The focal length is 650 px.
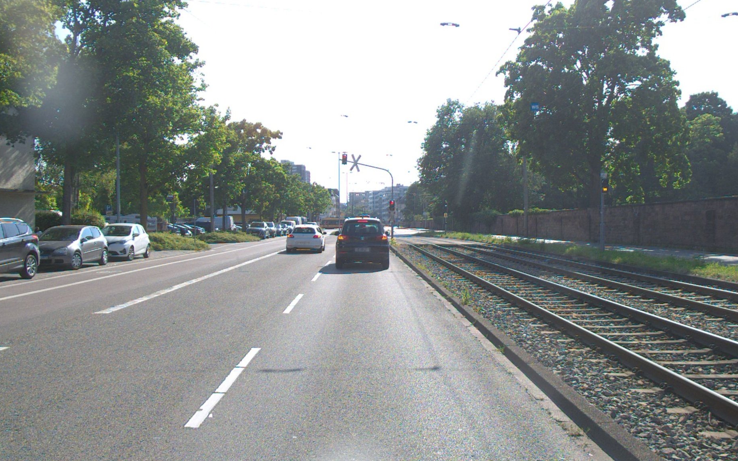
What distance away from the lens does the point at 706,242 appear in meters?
27.0

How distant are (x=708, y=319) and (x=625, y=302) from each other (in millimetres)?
2251

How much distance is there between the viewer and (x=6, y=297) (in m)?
13.9

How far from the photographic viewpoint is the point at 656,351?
26.1 feet

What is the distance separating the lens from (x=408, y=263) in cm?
2460

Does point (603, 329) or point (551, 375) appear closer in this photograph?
point (551, 375)

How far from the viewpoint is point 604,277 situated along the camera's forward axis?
59.5 ft

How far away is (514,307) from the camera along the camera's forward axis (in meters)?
11.9

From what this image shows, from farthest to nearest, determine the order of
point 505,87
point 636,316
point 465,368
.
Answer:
point 505,87 > point 636,316 > point 465,368

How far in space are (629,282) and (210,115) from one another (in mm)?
27961

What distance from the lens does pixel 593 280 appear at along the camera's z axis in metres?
16.9

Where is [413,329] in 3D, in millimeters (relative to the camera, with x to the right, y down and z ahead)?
(622, 1327, 9057)

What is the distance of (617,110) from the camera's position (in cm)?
3570

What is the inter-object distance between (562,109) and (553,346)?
31.8 m

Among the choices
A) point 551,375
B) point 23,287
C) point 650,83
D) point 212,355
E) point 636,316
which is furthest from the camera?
point 650,83

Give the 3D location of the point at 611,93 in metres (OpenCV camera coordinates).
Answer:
(14.92, -8.02, 39.66)

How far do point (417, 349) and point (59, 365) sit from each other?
155 inches

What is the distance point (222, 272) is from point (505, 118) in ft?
90.7

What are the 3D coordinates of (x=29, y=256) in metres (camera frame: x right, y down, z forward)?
(-10.05, 0.75, 19.23)

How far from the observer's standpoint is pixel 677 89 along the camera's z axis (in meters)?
39.1

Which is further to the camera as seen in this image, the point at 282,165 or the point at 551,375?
the point at 282,165

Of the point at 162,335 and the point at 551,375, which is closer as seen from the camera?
the point at 551,375

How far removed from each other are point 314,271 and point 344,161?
95.6 ft
